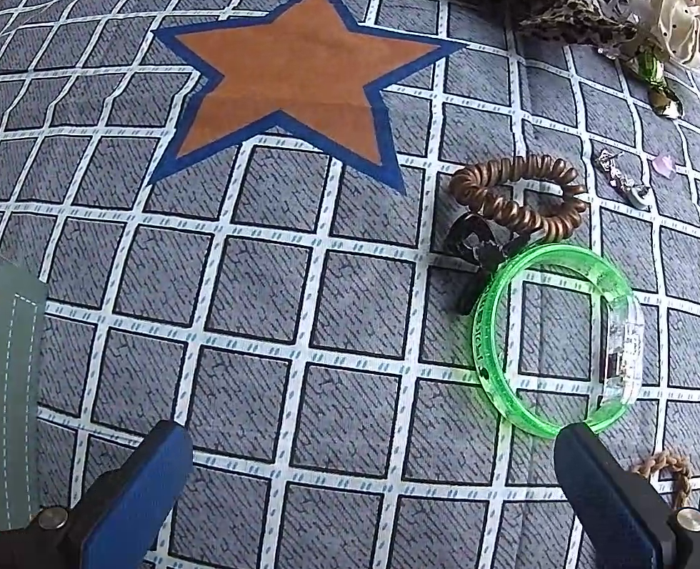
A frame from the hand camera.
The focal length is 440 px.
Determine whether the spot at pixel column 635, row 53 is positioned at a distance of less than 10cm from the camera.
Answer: no
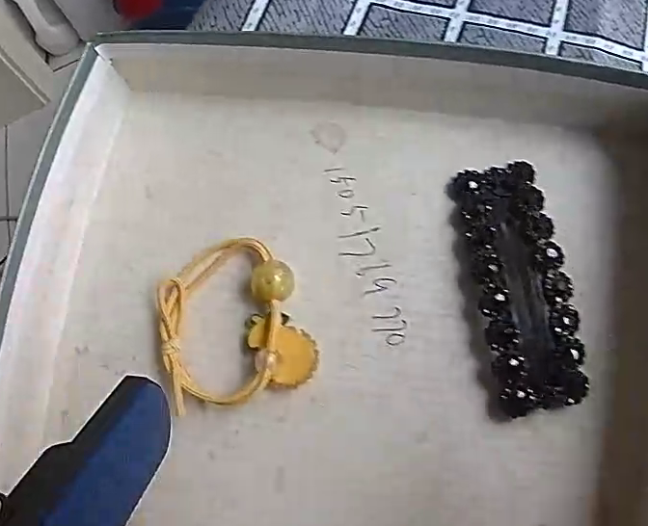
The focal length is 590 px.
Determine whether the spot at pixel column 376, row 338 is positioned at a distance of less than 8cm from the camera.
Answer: no
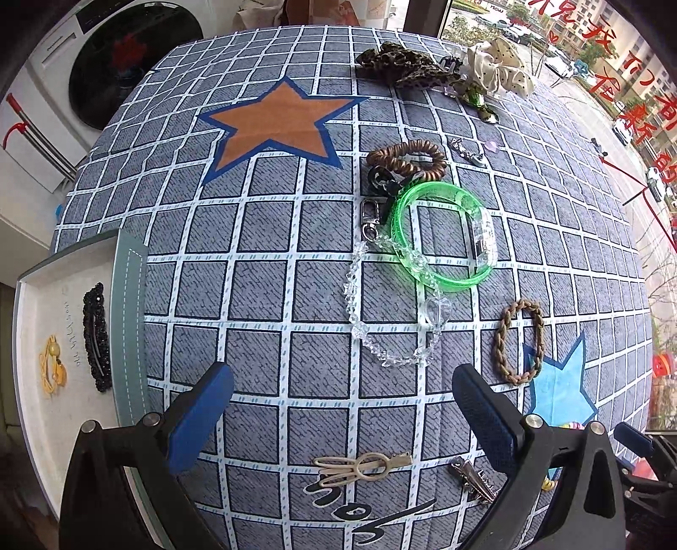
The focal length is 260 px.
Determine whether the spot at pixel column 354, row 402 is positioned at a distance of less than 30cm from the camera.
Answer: yes
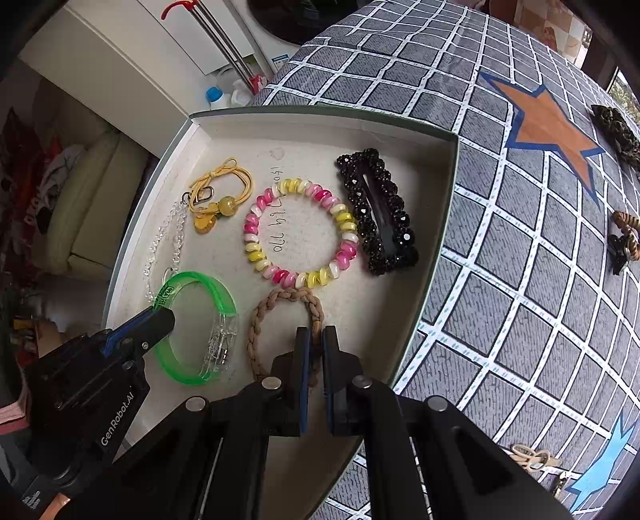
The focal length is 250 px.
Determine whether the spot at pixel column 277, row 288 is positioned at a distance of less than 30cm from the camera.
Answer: yes
